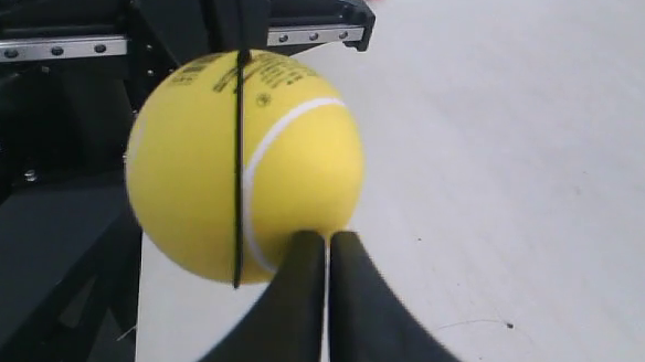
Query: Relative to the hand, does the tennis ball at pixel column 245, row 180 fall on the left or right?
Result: left
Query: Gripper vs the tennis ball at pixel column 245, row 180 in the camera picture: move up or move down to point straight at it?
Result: up
